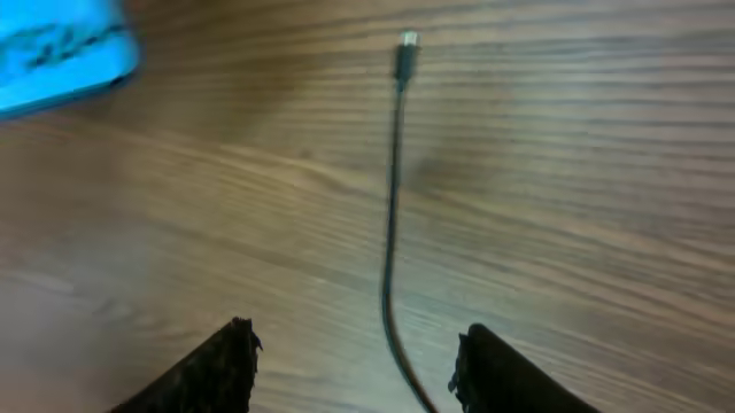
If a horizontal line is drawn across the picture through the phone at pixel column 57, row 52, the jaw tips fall below it.
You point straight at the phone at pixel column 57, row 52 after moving 8cm left and 7cm up.
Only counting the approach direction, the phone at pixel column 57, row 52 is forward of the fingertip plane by 3cm.
